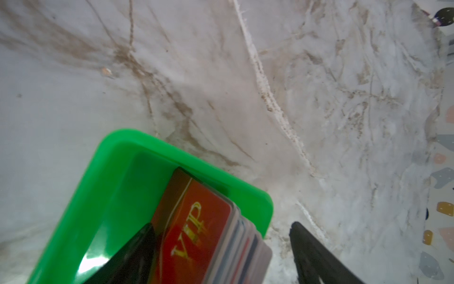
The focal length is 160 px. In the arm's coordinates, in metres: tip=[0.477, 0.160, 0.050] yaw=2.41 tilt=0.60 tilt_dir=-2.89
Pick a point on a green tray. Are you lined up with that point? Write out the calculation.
Green tray: pixel (114, 202)
Going straight down, the gripper lands at: (210, 211)
Error right in the image ≈ -0.064 m
Error up in the image ≈ 0.014 m
Image right, in the arm's axes = (cos(yaw), sin(yaw)) = (cos(2.41), sin(2.41)) = (-0.744, 0.668)
Image up, in the arm's axes = (-sin(yaw), cos(yaw)) = (-0.668, -0.744)
Move = error right · image right + error up · image up = -0.064 · (-0.744, 0.668) + 0.014 · (-0.668, -0.744) = (0.038, -0.053) m
Goal = tip + move = (0.477, 0.160) + (0.038, -0.053) = (0.515, 0.107) m
Distance to move = √(0.038² + (-0.053)²) = 0.065 m
Lined up (within 0.02 m)? 0.065 ≥ 0.02, so no
